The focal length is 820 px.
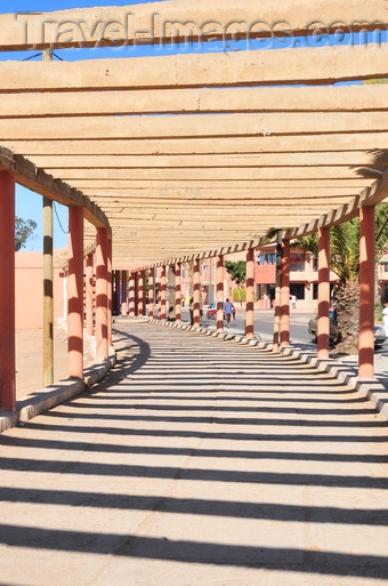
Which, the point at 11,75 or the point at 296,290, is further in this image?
the point at 296,290

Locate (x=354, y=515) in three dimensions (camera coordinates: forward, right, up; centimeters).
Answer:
(524, 104, -145)

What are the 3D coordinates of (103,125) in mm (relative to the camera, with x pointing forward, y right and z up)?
(8207, -903, 1670)

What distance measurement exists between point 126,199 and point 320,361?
533cm

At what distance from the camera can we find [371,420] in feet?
30.3

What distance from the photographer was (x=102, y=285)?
1775 cm

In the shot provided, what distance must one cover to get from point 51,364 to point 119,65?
6.56 metres

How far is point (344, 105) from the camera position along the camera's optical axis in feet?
22.5

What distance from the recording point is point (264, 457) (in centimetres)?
711

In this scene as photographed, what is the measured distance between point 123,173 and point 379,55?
5477 mm

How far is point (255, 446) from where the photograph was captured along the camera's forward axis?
7689 mm

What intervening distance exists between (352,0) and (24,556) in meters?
3.76

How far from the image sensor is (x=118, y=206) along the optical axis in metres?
14.4

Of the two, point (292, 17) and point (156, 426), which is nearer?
point (292, 17)

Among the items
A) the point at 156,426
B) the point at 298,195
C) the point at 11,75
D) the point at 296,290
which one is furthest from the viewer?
the point at 296,290

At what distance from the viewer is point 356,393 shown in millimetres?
11768

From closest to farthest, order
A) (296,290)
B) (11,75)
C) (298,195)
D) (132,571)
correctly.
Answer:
(132,571), (11,75), (298,195), (296,290)

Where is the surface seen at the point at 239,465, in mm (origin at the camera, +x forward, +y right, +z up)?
(6799, 378, -1445)

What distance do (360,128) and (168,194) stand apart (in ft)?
17.0

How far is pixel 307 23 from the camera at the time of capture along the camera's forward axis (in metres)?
5.10

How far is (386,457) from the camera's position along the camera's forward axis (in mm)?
7095

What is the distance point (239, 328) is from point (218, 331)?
33.0 ft
